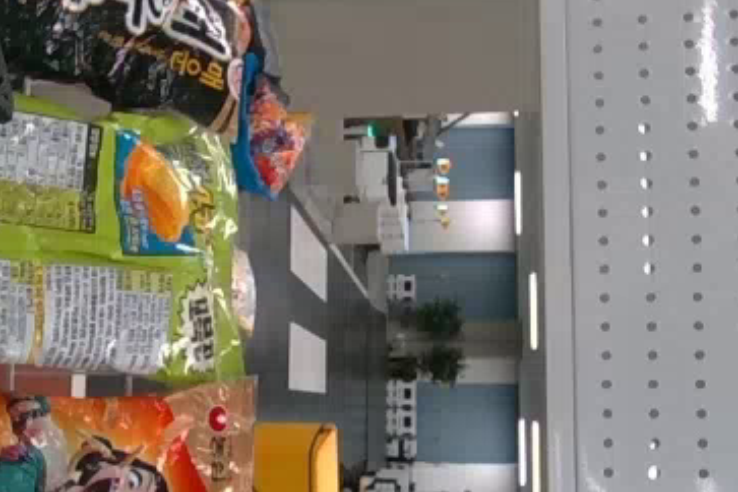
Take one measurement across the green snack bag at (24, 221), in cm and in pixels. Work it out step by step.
True size ≈ 13.3 cm
Endpoints: (22, 99), (27, 363)
Size in pixels = sqrt((27 - 22)^2 + (363 - 99)^2) = 264 px
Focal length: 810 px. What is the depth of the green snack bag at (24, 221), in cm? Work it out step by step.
Distance = focal length * true size / size in pixels = 810 * 13.3 / 264 = 40.8 cm
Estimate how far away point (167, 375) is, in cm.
45.4
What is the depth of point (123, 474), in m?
0.420
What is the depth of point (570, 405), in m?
0.430
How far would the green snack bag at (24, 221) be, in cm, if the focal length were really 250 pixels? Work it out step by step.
Distance = focal length * true size / size in pixels = 250 * 13.3 / 264 = 12.6 cm
